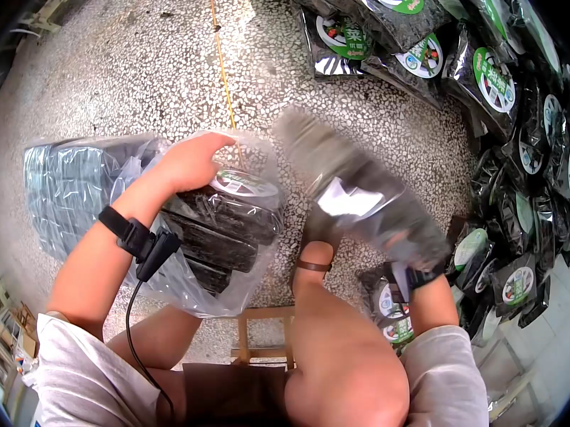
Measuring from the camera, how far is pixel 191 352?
741 millimetres

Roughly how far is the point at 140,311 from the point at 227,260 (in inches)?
24.87

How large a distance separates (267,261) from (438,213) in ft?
1.634

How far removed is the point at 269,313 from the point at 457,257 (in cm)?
60.8

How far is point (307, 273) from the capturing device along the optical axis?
464 mm

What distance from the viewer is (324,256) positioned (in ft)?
1.636

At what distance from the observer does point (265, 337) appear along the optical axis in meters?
0.676

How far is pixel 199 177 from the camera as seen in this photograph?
249 millimetres

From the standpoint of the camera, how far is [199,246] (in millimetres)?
323

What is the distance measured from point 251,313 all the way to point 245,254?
323 millimetres

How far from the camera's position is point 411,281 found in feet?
0.957

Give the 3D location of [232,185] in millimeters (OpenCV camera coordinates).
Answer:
(-79, -42, 324)

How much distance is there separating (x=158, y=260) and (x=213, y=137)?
0.180 metres

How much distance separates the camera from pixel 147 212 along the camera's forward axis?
20.0 centimetres

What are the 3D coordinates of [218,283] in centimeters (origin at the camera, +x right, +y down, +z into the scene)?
(-11.4, 11.8, 34.8)

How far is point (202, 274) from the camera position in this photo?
34.4 centimetres

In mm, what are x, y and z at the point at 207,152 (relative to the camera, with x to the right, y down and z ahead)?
(-99, -79, 261)
